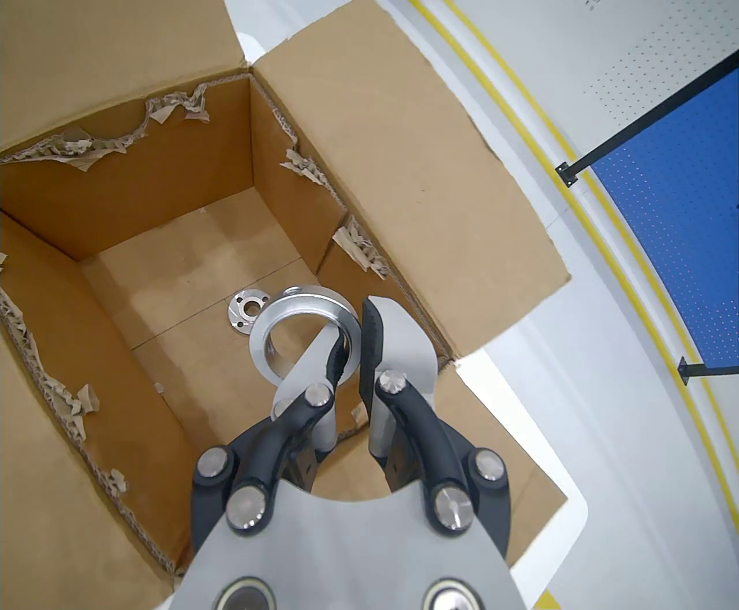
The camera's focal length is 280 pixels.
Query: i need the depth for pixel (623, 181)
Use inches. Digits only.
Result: 57.2
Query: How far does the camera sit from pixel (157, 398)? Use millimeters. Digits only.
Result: 281
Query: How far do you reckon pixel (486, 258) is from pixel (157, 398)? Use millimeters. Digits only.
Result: 340
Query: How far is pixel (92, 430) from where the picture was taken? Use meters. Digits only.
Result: 0.170
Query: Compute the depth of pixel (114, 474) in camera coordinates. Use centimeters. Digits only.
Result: 16.5
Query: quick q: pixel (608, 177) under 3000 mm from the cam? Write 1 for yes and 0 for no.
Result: 1
